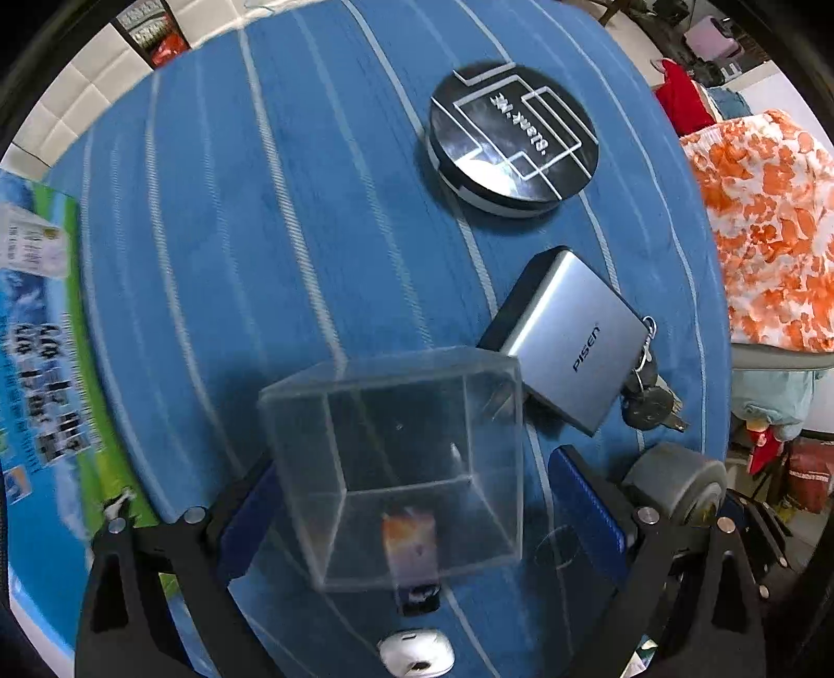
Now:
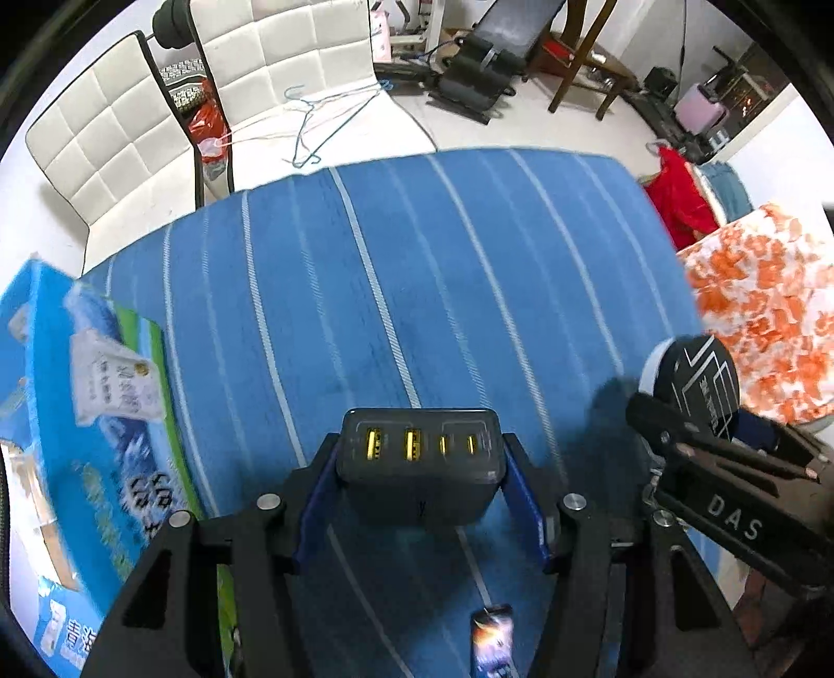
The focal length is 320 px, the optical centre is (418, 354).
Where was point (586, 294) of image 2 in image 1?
hidden
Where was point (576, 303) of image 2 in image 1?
hidden
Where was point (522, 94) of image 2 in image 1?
out of view
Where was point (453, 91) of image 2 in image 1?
out of view
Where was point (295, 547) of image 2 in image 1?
on the gripper
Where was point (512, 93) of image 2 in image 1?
out of view
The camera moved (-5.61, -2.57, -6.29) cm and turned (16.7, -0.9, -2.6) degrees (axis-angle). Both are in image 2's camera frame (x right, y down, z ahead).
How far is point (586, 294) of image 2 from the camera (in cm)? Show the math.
Match in image 1: hidden, so can't triangulate
Depth by eye ≈ 19.4 cm
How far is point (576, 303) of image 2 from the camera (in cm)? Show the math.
Match in image 1: hidden, so can't triangulate
Depth by eye ≈ 19.2 cm
